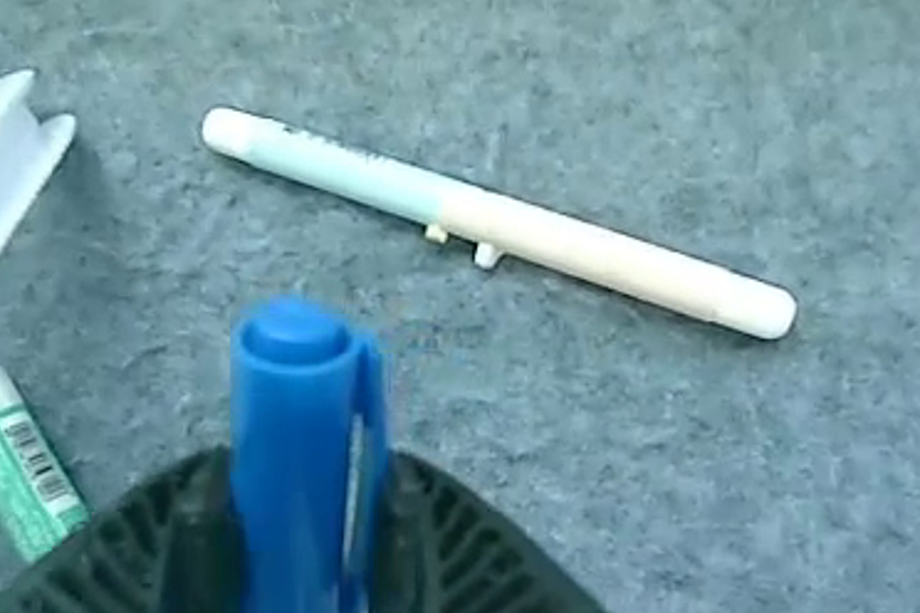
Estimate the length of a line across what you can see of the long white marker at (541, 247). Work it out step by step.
True size ≈ 14.1 cm
Edges: (204, 136), (787, 328)
Apparent size = √((787 − 204)² + (328 − 136)²) = 614 px
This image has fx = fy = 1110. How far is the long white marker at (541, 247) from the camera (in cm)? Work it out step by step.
Distance = focal length × true size / apparent size = 1110 × 14.1 / 614 = 25.5 cm
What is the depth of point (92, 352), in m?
0.288
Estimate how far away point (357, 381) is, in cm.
11.6
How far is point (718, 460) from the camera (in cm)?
24.5
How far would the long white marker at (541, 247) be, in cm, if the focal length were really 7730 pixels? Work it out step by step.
Distance = focal length × true size / apparent size = 7730 × 14.1 / 614 = 177.5 cm
